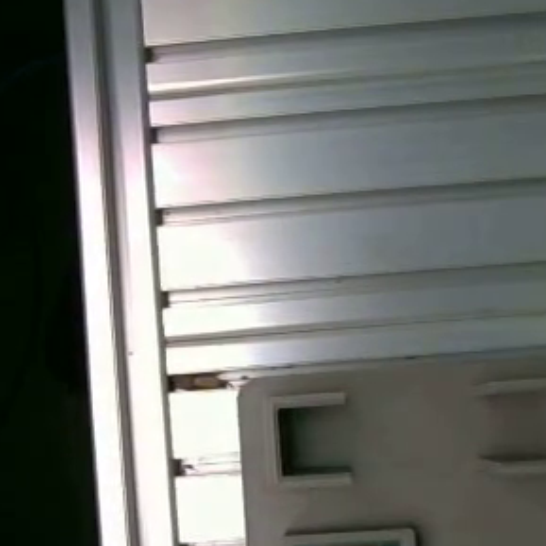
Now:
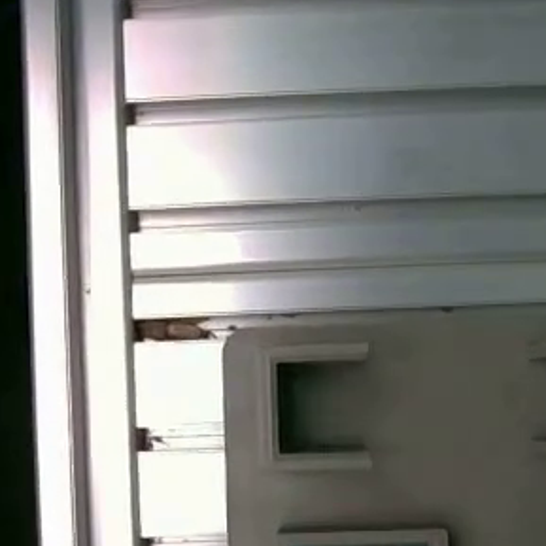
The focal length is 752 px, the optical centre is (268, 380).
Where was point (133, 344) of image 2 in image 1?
[168, 395]
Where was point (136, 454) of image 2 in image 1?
[174, 479]
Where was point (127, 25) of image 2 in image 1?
[155, 148]
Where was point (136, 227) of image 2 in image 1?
[167, 303]
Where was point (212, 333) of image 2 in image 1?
[229, 383]
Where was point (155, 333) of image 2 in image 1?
[185, 384]
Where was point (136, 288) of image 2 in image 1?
[169, 350]
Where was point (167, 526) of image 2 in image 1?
[199, 533]
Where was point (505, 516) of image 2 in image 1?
[459, 517]
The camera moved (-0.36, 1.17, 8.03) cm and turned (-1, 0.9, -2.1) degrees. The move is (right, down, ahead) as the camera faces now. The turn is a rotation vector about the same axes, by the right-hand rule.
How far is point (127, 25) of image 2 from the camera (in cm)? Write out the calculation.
In image 1: (155, 148)
Lens distortion: small
Corrected for the turn = (155, 148) rotated by (1, -0.9, 2.1) degrees = (151, 129)
Parallax in y = 129 - 25 = 104 px
Pixels from centre = 129 - 380 = -251 px
Depth = (focal length × move down - pixels from centre × move ahead) / parallax = (752 × 1.17 - (-251) × 8.03) / 104 = (879.84 - (-2015.53)) / 104 = 2895.37 / 104 = 27.8 cm
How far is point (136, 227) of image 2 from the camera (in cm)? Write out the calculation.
In image 1: (167, 303)
Lens distortion: small
Corrected for the turn = (167, 303) rotated by (1, -0.9, 2.1) degrees = (158, 286)
Parallax in y = 286 - 227 = 59 px
Pixels from centre = 286 - 380 = -94 px
Depth = (focal length × move down - pixels from centre × move ahead) / parallax = (752 × 1.17 - (-94) × 8.03) / 59 = (879.84 - (-754.82)) / 59 = 1634.66 / 59 = 27.7 cm
